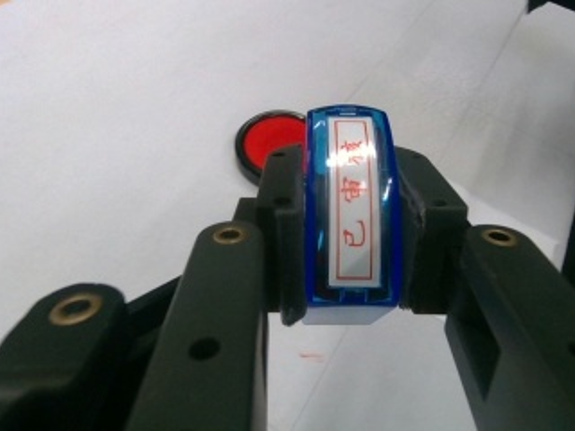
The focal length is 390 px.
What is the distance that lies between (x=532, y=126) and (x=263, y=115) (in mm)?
238

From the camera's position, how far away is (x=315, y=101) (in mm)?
323

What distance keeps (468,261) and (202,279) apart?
0.169 feet

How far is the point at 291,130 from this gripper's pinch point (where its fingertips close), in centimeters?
19.1

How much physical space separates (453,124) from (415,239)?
0.27 m

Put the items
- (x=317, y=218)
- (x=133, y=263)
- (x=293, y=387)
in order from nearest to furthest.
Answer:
(x=317, y=218), (x=293, y=387), (x=133, y=263)

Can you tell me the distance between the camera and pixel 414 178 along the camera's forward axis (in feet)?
0.32

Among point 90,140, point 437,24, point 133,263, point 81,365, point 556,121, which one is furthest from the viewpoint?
point 437,24

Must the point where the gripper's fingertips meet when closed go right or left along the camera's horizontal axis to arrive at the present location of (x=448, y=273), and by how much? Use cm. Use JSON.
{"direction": "right", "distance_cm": 2.4}

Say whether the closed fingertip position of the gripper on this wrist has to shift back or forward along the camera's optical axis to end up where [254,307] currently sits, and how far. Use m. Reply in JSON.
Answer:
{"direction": "back", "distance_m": 0.045}

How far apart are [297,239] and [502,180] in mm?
266

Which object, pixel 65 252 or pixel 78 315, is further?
pixel 65 252

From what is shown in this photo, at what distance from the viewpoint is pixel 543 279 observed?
65mm

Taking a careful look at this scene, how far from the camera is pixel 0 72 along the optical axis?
0.31 meters

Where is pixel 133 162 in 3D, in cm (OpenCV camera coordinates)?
(-10.6, -3.7, 27.8)

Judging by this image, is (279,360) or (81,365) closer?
(81,365)

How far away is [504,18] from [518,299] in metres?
0.47

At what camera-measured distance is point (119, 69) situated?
0.33 metres

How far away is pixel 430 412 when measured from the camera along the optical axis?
203 mm

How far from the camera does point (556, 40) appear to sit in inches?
15.94

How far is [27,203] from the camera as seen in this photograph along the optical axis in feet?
0.83

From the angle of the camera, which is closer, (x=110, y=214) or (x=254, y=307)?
(x=254, y=307)

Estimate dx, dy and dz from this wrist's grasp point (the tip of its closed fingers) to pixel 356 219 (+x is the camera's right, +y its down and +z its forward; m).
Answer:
(0.004, 0.006, -0.012)

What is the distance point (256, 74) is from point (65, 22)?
0.17 metres

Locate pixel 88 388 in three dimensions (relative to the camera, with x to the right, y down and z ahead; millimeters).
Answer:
(-27, 24, 55)

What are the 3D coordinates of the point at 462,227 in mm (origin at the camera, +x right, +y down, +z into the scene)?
(39, 3, 84)

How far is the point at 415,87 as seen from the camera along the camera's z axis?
34.4 cm
